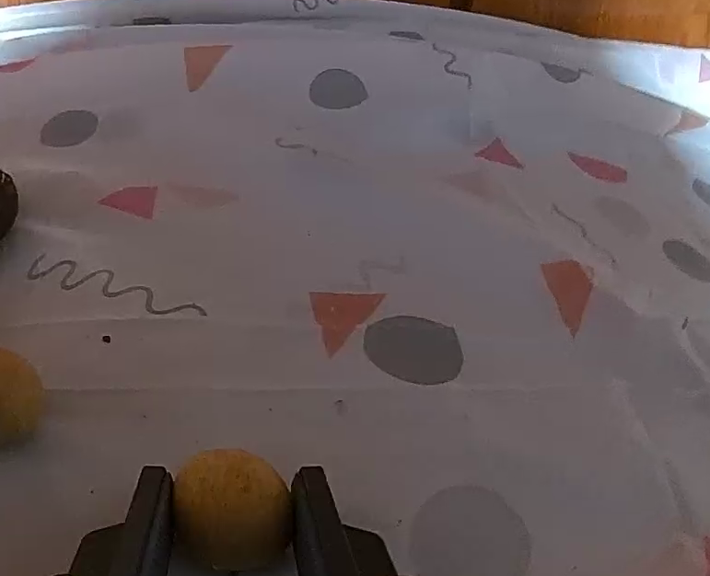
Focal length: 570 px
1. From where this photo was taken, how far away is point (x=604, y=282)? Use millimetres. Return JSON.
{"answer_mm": 208}
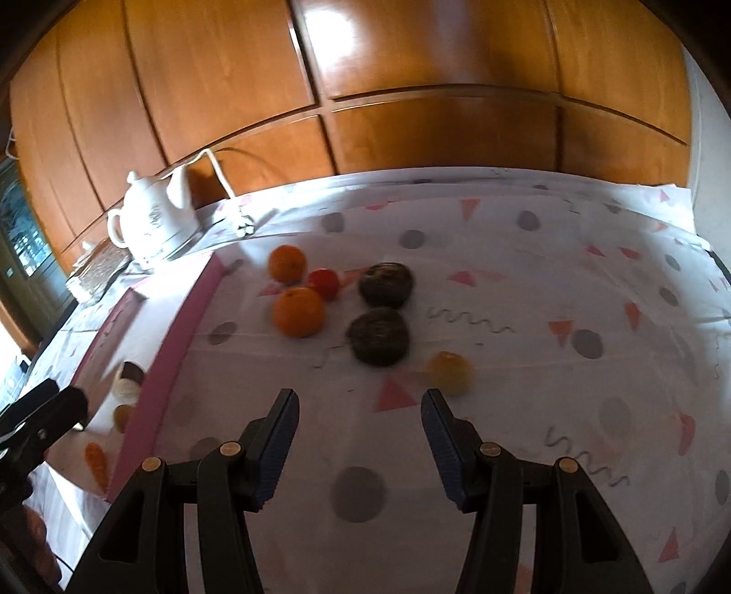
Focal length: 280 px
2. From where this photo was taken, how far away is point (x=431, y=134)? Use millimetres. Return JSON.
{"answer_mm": 363}
